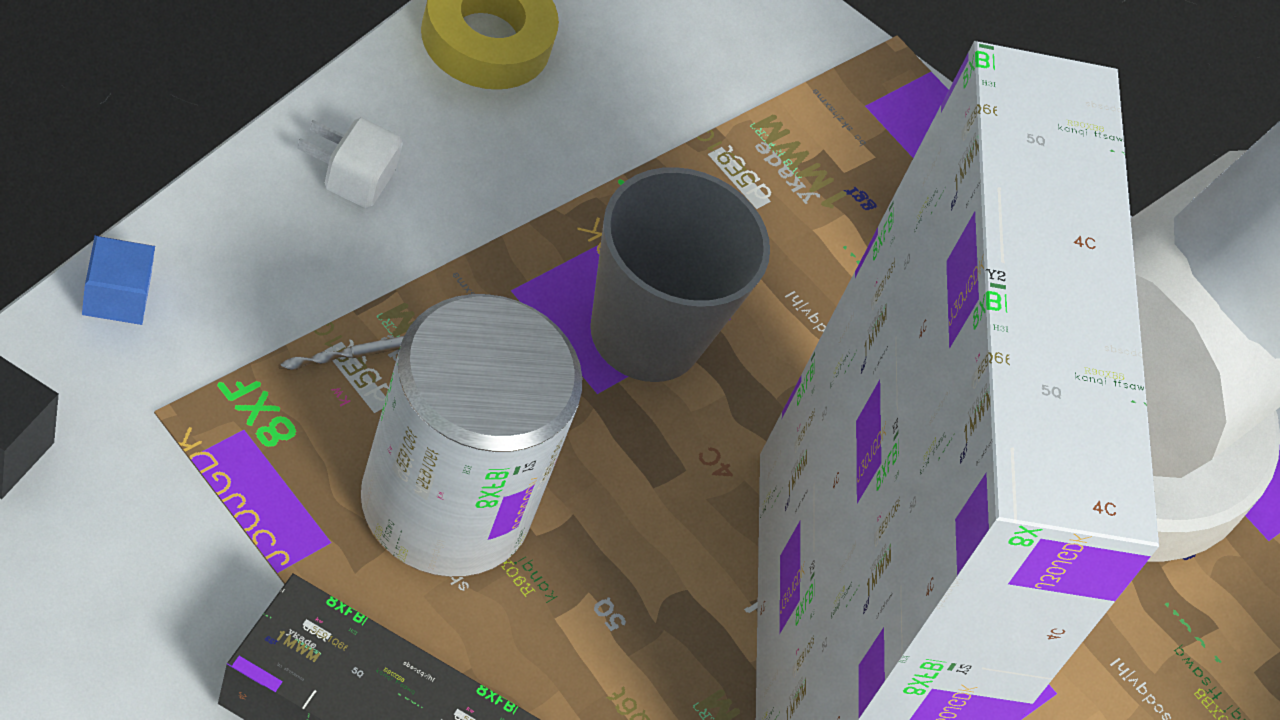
Roughly how far is point (884, 155) from the box at (966, 421) in the actual scene?
[a] 43.3 cm [b] 84.7 cm [c] 22.1 cm
=> [a] 43.3 cm
Please identify which of point (514, 488) and the box at (966, 421) is nearest the camera.
[a] point (514, 488) [b] the box at (966, 421)
=> [b] the box at (966, 421)
So how far away from us is the block at (118, 280) in this picture?
[a] 263.8 cm [b] 70.4 cm [c] 109.4 cm [d] 169.9 cm
=> [c] 109.4 cm
